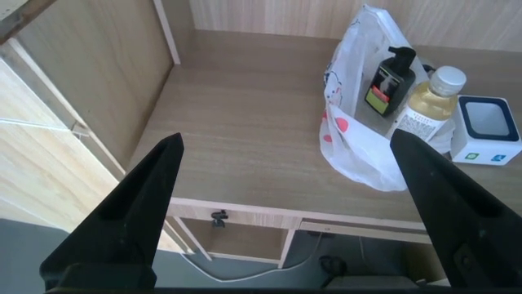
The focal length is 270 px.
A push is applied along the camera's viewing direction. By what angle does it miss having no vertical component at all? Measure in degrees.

approximately 55 deg

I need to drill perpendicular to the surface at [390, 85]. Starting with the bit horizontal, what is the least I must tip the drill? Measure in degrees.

approximately 2 deg

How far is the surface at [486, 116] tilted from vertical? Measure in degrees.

approximately 83 deg

